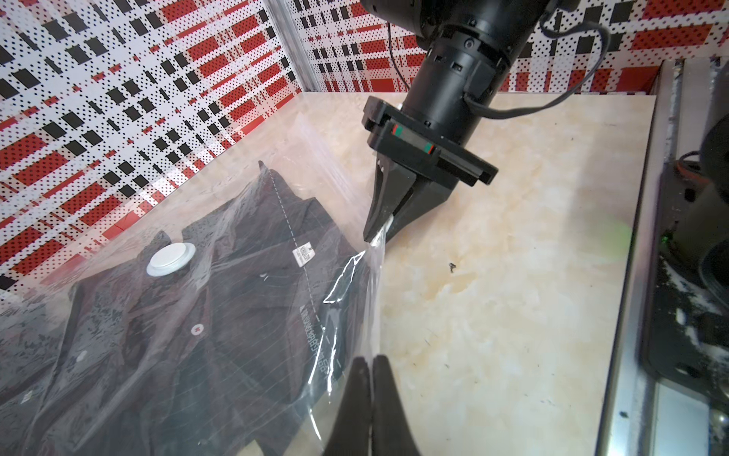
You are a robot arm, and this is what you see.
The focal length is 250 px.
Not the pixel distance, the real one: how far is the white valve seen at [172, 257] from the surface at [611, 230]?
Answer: 0.473m.
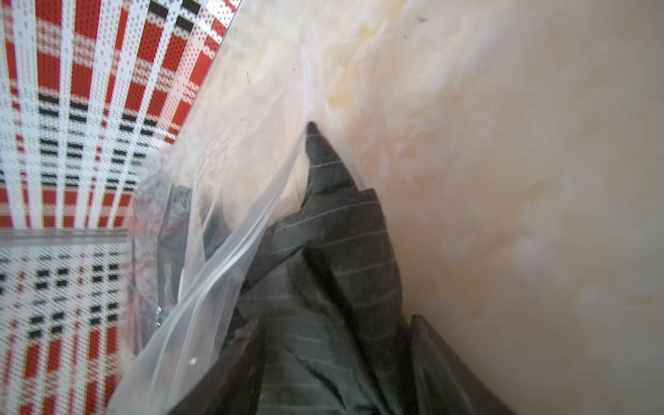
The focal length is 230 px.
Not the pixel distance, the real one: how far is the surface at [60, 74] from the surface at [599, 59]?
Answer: 0.619m.
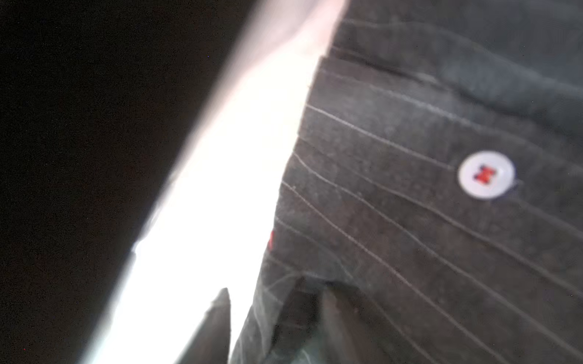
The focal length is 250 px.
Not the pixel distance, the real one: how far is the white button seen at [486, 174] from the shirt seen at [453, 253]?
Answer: 0.022m.
